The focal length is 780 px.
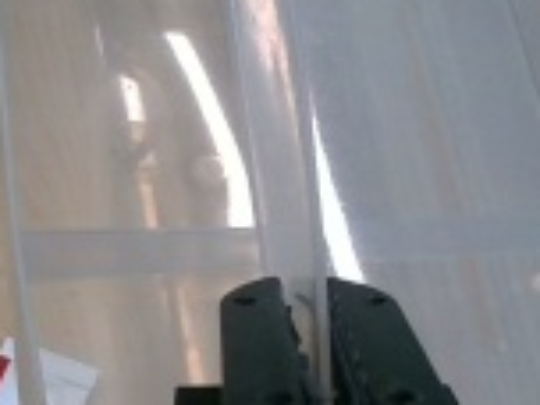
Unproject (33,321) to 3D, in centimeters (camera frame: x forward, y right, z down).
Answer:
(27.3, -8.6, 4.3)

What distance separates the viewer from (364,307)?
0.104 meters

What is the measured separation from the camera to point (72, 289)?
28.2 cm

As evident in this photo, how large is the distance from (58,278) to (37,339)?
2.4 cm

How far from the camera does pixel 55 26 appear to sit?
0.328 m

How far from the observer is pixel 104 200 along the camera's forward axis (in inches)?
11.91

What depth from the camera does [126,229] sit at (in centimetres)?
29.9

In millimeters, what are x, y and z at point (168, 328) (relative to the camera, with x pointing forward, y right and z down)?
(288, -38, 48)

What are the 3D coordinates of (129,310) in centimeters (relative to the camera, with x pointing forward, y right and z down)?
(28.5, -5.3, 4.1)

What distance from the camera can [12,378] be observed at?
0.263 meters

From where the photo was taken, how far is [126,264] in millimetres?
293

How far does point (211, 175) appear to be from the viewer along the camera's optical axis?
0.320 m

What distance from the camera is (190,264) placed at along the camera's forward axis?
0.302 meters

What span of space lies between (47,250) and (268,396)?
0.728 ft
